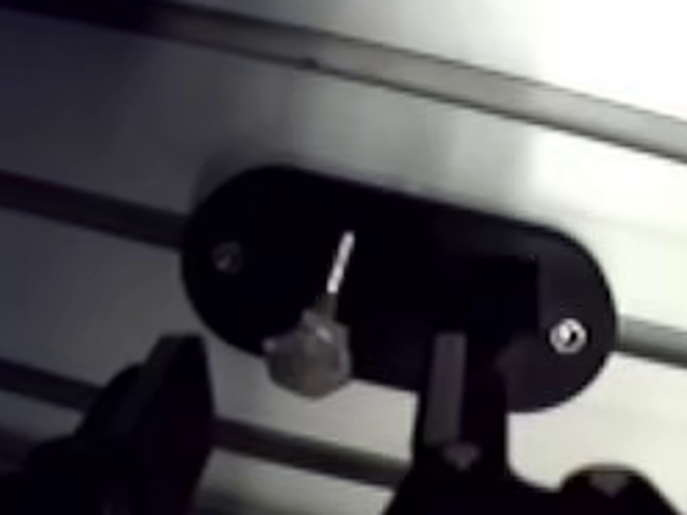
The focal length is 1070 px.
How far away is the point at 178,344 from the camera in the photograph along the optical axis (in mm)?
170

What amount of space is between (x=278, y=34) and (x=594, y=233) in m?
0.089

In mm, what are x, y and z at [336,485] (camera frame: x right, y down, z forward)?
(-2, 59, 274)

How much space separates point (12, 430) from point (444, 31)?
0.519 ft

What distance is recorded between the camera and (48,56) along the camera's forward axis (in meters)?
0.252

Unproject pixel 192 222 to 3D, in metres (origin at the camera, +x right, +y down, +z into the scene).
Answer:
(-0.036, -0.008, 0.252)

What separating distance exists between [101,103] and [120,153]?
0.043 ft

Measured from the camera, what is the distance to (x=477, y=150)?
0.246m

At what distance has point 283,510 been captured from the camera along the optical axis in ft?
0.910

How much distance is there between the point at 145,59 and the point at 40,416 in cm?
10.1

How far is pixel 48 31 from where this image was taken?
0.250 meters

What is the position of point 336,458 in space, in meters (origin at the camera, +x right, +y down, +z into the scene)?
(-0.002, 0.053, 0.278)

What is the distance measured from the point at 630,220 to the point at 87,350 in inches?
5.54

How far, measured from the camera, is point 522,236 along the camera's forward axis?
24.1 cm

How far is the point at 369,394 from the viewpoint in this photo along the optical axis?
0.265 metres

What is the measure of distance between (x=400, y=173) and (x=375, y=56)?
28 millimetres

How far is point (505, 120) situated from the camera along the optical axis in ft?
0.800

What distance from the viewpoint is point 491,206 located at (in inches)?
9.81
